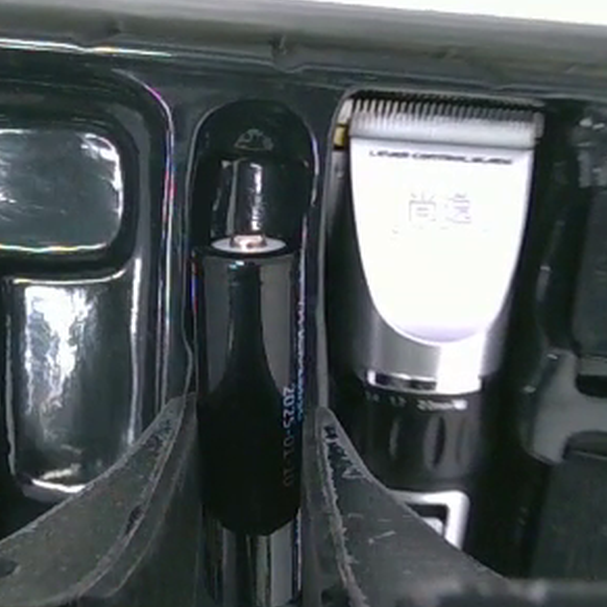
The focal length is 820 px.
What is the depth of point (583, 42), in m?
0.150
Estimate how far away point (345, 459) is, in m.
0.113
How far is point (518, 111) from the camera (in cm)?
16.7
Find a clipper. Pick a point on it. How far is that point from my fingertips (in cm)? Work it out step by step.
Where the fingertips would meet: at (258, 423), depth: about 14.9 cm
Clipper: at (441, 170), depth: about 16.8 cm
Forward = object depth - fingertip depth = 16.8 - 14.9 = 1.9 cm
Right of the fingertips: about 3.7 cm
Down from the fingertips: about -5.0 cm
Distance = sqrt(forward^2 + right^2 + down^2) = sqrt(1.9^2 + 3.7^2 + (-5.0)^2) = 6.5 cm
